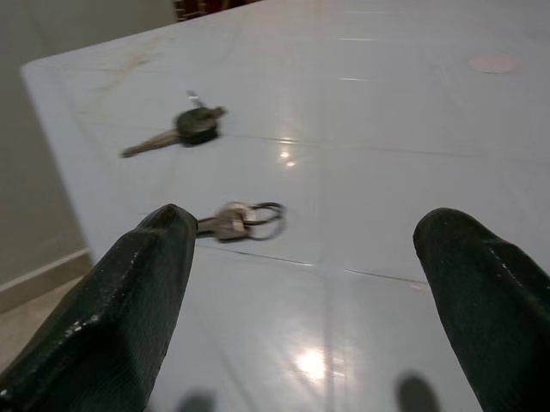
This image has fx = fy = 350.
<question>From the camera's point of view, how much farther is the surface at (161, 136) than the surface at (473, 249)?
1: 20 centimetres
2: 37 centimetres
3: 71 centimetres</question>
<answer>1</answer>
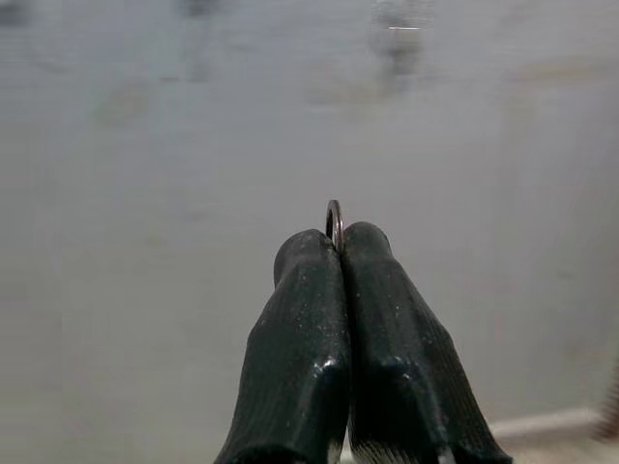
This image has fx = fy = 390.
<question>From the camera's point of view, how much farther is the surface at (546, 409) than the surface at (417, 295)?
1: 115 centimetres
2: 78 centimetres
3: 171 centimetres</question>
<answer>2</answer>
